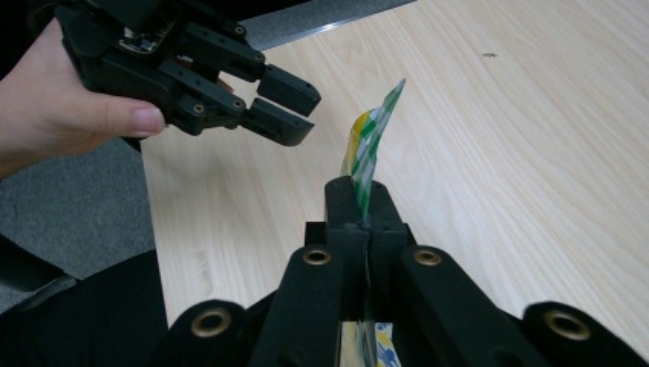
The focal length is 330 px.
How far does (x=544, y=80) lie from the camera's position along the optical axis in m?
0.34

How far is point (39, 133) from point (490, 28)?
0.42 m

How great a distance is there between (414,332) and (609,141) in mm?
346

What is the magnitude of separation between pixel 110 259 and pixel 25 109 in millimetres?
915

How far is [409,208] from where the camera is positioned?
0.958ft

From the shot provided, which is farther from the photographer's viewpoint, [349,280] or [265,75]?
[265,75]

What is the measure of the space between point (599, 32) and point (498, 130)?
6.91 inches

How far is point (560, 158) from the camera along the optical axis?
0.30 metres

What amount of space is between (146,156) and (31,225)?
98.8cm

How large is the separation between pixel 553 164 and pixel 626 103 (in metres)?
0.11

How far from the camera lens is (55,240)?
977 millimetres

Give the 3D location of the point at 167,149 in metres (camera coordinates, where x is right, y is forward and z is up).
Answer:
(-0.158, 0.336, 0.036)

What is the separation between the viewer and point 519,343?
49 millimetres

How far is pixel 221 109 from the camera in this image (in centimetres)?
18.6

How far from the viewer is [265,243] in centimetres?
28.8

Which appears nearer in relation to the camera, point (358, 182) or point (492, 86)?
point (358, 182)

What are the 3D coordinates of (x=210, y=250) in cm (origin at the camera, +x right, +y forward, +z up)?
(-9.9, 29.0, -5.7)

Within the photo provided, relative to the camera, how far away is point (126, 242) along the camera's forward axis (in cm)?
95.9

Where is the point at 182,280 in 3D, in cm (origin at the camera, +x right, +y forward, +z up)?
(-11.9, 28.1, -8.2)

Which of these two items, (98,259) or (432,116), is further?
(98,259)

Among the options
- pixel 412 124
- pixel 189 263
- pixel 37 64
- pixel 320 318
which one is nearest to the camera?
pixel 320 318

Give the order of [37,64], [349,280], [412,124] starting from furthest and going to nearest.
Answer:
1. [412,124]
2. [37,64]
3. [349,280]

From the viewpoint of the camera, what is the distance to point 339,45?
14.79 inches
